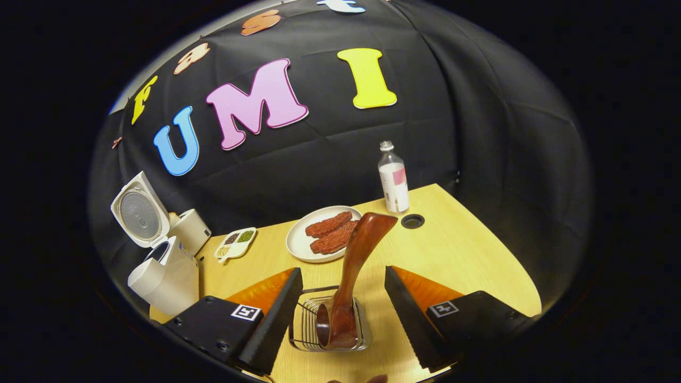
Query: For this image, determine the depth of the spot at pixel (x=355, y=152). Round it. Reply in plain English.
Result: The camera sees the spot at pixel (x=355, y=152) at a depth of 57cm.
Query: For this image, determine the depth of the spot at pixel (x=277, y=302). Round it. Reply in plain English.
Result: The camera sees the spot at pixel (x=277, y=302) at a depth of 8cm.
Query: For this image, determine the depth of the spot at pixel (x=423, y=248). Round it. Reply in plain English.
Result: The camera sees the spot at pixel (x=423, y=248) at a depth of 28cm.
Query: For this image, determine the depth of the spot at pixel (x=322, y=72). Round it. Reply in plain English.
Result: The camera sees the spot at pixel (x=322, y=72) at a depth of 43cm.
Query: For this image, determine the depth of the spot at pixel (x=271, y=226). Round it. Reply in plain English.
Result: The camera sees the spot at pixel (x=271, y=226) at a depth of 53cm.
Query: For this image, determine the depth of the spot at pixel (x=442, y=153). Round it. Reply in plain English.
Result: The camera sees the spot at pixel (x=442, y=153) at a depth of 59cm.
